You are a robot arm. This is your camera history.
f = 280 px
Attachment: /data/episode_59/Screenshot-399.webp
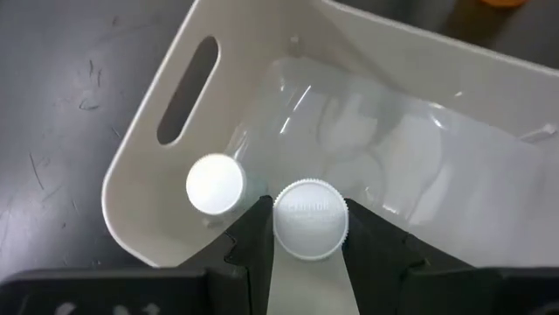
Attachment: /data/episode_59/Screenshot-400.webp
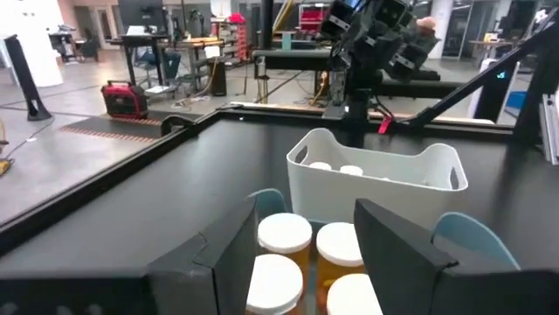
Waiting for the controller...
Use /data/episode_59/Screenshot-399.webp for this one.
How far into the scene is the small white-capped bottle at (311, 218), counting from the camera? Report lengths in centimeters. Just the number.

10

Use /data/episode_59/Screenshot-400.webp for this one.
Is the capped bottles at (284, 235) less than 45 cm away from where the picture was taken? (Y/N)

Y

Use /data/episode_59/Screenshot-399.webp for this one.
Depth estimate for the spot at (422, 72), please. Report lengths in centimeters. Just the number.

15

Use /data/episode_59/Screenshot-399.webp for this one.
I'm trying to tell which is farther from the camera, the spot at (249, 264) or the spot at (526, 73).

spot at (526, 73)

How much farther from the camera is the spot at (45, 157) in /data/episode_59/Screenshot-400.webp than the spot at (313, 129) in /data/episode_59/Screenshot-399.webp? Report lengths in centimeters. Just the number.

236

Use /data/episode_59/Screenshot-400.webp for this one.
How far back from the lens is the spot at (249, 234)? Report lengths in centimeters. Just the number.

9

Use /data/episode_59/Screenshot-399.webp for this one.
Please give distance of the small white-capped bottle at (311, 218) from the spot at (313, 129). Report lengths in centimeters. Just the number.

9

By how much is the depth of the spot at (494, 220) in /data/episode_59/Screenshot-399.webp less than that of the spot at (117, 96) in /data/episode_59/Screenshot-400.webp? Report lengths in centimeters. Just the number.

329

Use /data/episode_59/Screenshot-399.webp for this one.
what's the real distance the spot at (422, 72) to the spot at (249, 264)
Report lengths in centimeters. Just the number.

14

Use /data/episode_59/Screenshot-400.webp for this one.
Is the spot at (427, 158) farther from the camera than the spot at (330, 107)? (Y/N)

N

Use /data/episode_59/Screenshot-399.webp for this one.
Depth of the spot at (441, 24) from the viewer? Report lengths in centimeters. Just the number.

18

